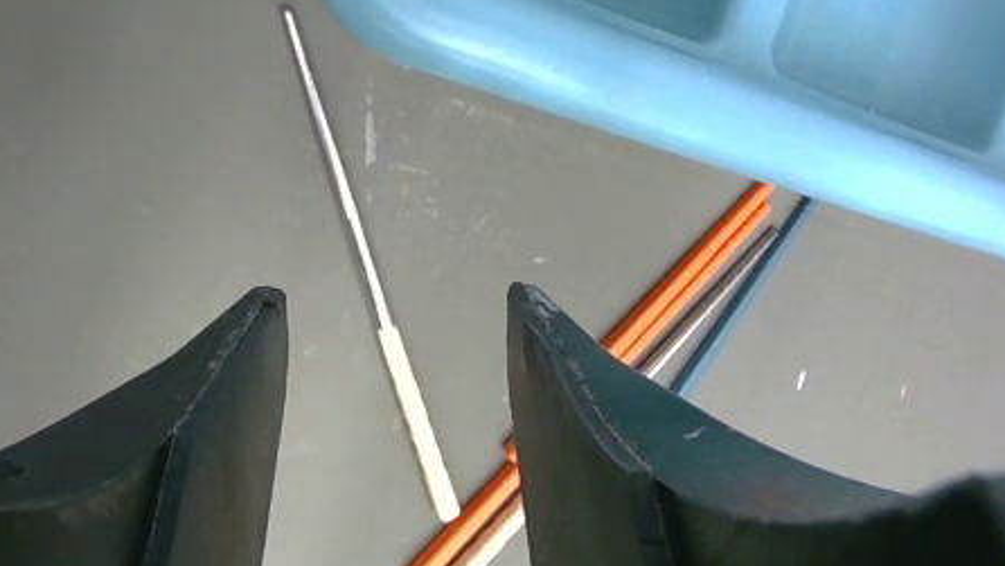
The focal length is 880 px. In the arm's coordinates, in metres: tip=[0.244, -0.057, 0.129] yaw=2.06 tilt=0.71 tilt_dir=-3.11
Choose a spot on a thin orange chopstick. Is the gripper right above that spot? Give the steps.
Thin orange chopstick: pixel (663, 303)
Spot straight below the gripper: (255, 170)
Gap right in the image ≈ 0.145 m
Gap up in the image ≈ -0.061 m
Image right, in the arm's axes = (cos(yaw), sin(yaw)) = (cos(2.06), sin(2.06)) = (-0.470, 0.883)
Image up, in the arm's axes = (-sin(yaw), cos(yaw)) = (-0.883, -0.470)
Move = gap right × image right + gap up × image up = 0.145 × (-0.470, 0.883) + (-0.061) × (-0.883, -0.470) = (-0.014, 0.157) m
Target = tip + move = (0.244, -0.057) + (-0.014, 0.157) = (0.230, 0.100) m
Distance to move = √((-0.014)² + 0.157²) = 0.158 m
Lined up (within 0.02 m)? 0.158 ≥ 0.02, so no
